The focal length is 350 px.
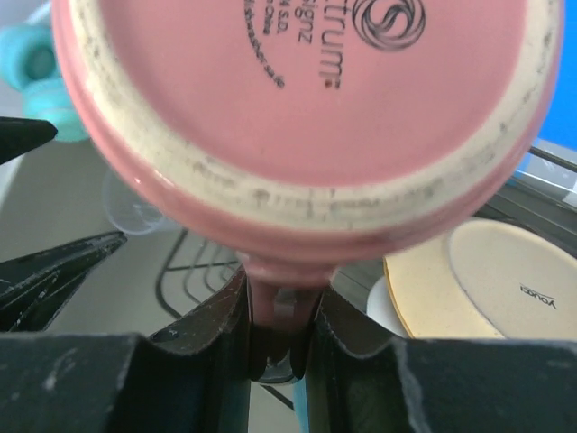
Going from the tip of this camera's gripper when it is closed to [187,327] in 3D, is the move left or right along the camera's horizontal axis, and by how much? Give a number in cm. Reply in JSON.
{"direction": "left", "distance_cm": 1.9}

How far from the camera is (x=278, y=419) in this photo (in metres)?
0.286

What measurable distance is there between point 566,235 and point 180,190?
1.286 ft

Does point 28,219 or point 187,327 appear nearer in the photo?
point 187,327

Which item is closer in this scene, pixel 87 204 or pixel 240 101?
pixel 240 101

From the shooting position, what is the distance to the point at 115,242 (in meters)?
0.207

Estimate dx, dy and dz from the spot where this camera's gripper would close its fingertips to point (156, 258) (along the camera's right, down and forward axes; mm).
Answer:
(-162, 29, 294)

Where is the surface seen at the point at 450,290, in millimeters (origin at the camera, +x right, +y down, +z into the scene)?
(104, 46, 225)

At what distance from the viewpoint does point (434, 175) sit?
0.064 m

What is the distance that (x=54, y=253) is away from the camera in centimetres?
18.1

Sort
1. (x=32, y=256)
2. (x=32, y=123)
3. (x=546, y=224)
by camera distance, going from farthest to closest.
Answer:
(x=546, y=224)
(x=32, y=123)
(x=32, y=256)

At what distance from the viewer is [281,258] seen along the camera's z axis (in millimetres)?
66

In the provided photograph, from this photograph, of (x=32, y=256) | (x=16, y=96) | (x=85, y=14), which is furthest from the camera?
(x=16, y=96)

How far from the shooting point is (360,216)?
0.205ft

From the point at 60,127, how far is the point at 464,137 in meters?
0.479

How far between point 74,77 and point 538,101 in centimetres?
9.0

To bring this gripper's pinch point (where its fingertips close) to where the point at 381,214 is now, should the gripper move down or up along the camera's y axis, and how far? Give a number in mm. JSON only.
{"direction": "up", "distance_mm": 21}

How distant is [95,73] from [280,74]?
0.034 m

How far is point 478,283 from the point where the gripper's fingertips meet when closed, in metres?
0.157

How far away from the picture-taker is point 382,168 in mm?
64

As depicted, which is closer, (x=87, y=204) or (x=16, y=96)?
(x=87, y=204)

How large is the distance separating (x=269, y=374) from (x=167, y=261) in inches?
14.28

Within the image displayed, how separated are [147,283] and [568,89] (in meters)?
0.497

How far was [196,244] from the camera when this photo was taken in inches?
16.91

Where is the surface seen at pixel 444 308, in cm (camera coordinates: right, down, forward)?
(9.7, 5.5, 21.9)

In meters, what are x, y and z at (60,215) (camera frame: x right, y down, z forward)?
(-0.315, -0.006, 0.484)

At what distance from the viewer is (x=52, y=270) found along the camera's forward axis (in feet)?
0.589
